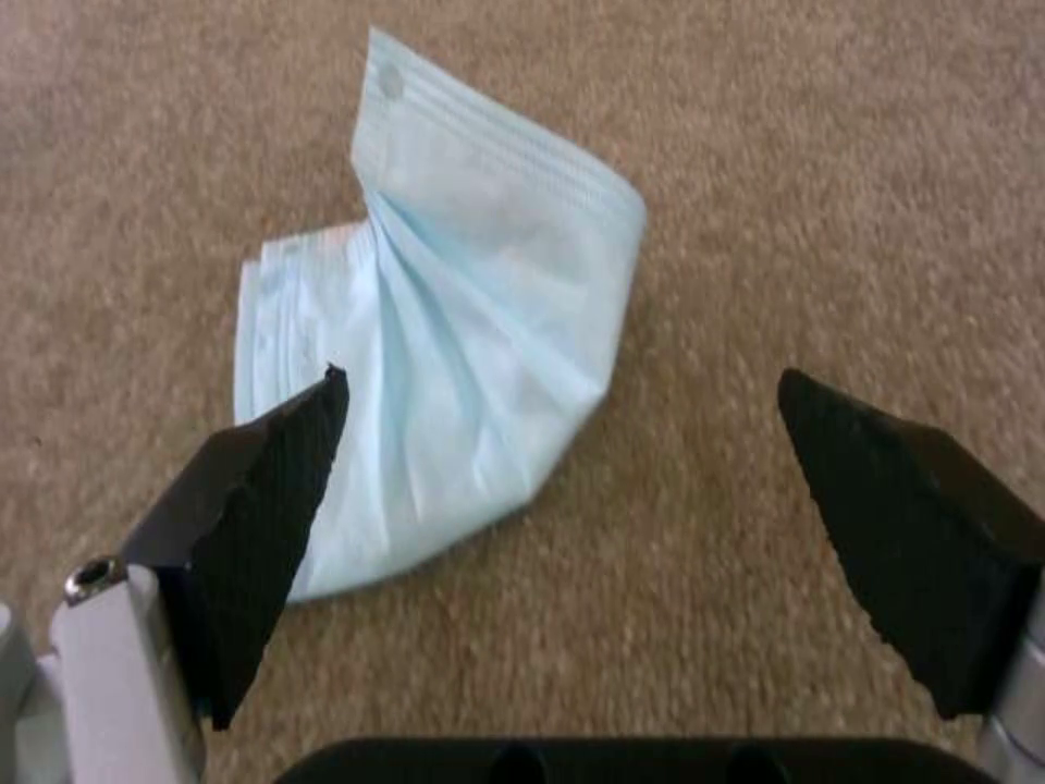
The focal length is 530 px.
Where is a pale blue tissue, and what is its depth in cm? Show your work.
Position in the image: (457, 358)
Edges: (242, 265), (570, 442)
Span in pixels = sqrt((570 - 242)^2 + (442 - 265)^2) = 373 px
Physical span: about 11.2 cm
Distance = focal length * physical span / span in pixels = 530 * 11.2 / 373 = 15.9 cm
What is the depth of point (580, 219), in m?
0.126
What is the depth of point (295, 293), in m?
0.160
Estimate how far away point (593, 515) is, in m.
0.140
